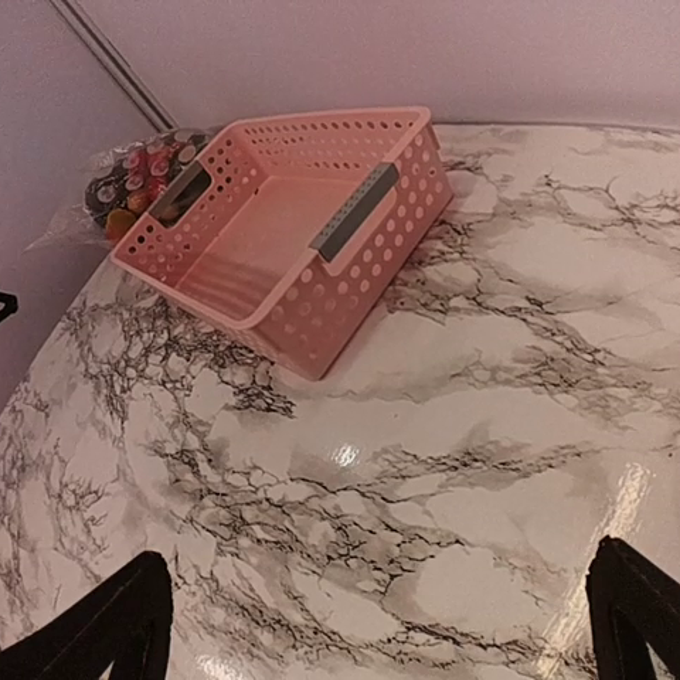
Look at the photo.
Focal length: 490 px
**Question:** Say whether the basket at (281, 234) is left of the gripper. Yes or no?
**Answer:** Yes.

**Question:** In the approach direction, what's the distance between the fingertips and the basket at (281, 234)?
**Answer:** 406 mm.

